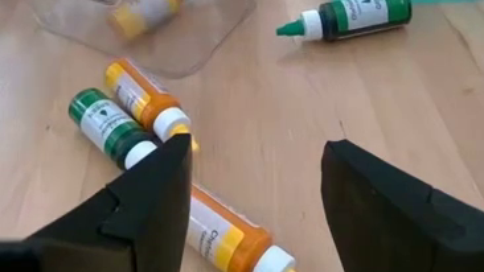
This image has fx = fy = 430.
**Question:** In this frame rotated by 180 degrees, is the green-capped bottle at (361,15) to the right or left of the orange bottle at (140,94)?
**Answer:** Left

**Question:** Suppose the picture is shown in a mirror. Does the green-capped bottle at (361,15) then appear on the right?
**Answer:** No

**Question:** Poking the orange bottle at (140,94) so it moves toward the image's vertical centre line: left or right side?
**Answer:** Left

